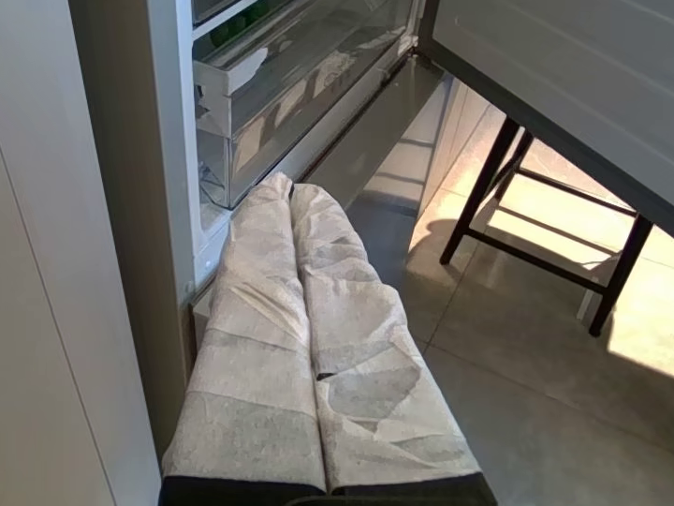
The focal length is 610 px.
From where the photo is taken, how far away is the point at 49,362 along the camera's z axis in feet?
1.303

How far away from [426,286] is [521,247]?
0.328 meters

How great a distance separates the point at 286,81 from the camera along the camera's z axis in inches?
20.95

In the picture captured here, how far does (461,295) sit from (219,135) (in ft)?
4.031

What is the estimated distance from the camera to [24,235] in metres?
0.329

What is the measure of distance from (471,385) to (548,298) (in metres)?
0.355

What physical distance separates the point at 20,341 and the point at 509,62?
66.3 centimetres

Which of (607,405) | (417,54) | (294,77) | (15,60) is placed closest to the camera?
(15,60)

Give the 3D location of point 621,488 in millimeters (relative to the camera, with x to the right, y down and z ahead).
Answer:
(540, 457, 1314)

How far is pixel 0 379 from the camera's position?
1.165ft

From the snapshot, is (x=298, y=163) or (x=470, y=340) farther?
(x=470, y=340)

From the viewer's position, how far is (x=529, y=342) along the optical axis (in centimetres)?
153.4

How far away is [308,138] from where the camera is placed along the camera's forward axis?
640 millimetres

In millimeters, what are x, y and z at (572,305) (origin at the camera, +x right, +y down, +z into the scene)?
(564, 126, 1632)

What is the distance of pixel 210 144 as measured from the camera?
0.466 metres

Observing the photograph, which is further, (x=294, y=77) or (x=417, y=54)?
(x=417, y=54)

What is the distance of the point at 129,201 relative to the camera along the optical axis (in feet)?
1.426

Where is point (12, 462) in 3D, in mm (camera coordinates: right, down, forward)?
(-226, 147, 401)

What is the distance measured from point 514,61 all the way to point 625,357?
986mm

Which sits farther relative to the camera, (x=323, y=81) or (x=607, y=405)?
(x=607, y=405)

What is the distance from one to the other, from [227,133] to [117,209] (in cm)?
10.2

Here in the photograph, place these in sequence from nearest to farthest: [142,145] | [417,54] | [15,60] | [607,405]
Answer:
1. [15,60]
2. [142,145]
3. [417,54]
4. [607,405]

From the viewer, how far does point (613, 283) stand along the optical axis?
1.486m
